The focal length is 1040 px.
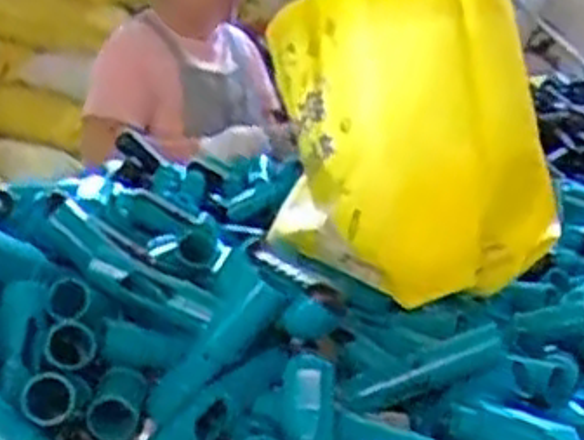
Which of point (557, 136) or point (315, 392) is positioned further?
point (557, 136)

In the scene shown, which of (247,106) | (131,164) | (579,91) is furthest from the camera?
(247,106)

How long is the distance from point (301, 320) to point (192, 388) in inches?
3.35

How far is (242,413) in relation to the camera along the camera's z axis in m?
0.66

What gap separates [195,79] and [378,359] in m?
1.84

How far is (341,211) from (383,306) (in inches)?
3.25

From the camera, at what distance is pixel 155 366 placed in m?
0.70

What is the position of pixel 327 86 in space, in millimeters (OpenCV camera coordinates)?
(29, -106, 837)

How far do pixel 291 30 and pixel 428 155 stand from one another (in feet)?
0.49

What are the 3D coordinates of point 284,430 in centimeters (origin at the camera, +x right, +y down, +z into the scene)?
(-0.5, 12.5, 62.0)

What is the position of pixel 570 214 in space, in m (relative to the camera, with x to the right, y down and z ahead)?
(0.357, -0.008, 1.317)

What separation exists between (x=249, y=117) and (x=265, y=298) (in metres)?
1.96

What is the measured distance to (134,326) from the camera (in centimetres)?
70.7

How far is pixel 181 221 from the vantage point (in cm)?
119.7

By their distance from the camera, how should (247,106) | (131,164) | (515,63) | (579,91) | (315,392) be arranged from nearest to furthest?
(315,392) → (515,63) → (131,164) → (579,91) → (247,106)

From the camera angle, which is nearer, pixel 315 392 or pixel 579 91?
pixel 315 392

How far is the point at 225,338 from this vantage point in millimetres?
688

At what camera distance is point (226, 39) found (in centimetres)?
252.4

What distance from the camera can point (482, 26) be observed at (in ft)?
2.77

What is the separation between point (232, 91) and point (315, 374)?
1951 millimetres

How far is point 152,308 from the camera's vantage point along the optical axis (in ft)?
2.36

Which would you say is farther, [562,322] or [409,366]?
[562,322]

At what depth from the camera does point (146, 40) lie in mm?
2232
